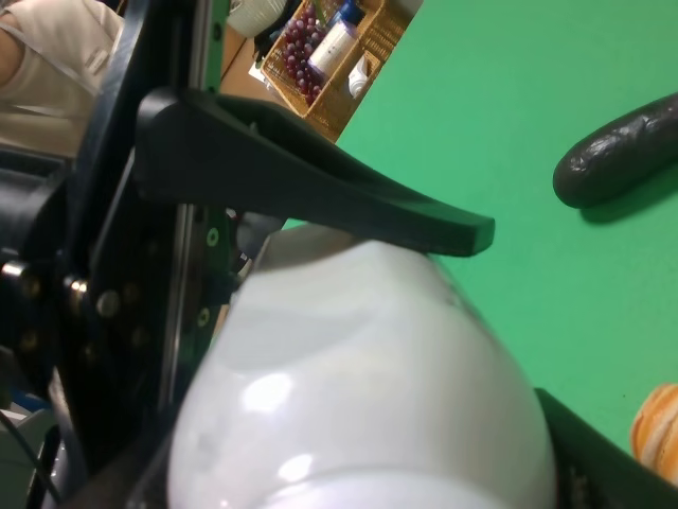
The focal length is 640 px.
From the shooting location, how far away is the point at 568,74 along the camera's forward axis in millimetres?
510

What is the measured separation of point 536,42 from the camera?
55.6 centimetres

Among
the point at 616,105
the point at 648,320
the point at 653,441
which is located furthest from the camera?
the point at 616,105

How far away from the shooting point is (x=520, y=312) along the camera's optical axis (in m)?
0.443

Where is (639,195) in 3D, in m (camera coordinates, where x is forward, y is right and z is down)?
(0.409, 0.187, -0.038)

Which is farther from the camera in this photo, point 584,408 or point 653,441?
point 584,408

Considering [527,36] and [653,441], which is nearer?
[653,441]

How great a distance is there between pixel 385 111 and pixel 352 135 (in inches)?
2.02

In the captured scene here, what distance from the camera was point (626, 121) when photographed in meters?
0.385

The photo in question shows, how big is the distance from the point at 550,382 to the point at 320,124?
851mm

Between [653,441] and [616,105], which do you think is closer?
[653,441]

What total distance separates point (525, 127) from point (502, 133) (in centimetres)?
2.3

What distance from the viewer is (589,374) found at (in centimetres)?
38.4

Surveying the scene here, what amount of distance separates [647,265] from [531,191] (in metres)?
0.119

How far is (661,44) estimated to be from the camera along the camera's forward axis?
452mm

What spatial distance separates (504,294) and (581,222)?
0.071 m

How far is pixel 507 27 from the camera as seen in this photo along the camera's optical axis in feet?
1.957

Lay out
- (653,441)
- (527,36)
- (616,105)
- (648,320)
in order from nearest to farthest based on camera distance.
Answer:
(653,441), (648,320), (616,105), (527,36)

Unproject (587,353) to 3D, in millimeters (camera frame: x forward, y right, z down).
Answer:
(391, 148, 59)

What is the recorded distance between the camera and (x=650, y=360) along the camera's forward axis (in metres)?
0.360

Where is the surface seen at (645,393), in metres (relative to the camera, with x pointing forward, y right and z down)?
(0.355, 0.165, 0.075)

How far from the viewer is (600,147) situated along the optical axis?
392mm

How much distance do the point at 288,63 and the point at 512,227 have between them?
89.4 centimetres
